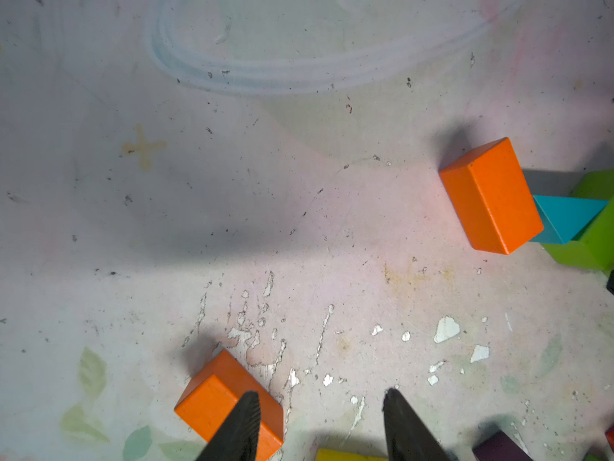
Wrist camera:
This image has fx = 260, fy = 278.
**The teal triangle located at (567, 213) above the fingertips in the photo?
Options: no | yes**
yes

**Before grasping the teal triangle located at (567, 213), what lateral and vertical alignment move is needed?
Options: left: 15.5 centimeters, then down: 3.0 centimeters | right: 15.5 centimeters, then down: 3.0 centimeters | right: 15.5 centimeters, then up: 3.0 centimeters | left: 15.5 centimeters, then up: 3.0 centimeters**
right: 15.5 centimeters, then up: 3.0 centimeters

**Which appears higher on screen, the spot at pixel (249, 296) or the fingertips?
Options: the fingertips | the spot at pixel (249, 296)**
the spot at pixel (249, 296)

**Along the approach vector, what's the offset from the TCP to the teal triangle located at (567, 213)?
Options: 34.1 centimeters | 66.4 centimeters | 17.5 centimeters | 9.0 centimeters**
9.0 centimeters

